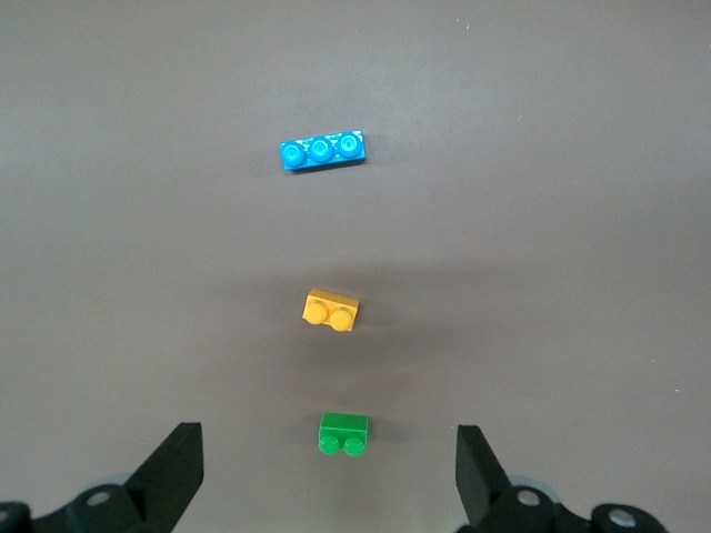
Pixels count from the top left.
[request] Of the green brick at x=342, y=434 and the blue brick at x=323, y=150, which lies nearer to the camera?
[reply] the blue brick
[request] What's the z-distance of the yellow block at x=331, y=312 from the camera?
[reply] around 517 mm
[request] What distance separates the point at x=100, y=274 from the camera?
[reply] around 562 mm
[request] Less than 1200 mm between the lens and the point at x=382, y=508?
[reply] yes
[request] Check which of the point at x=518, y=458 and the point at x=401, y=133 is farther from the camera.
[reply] the point at x=518, y=458
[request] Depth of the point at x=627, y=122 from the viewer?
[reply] around 500 mm
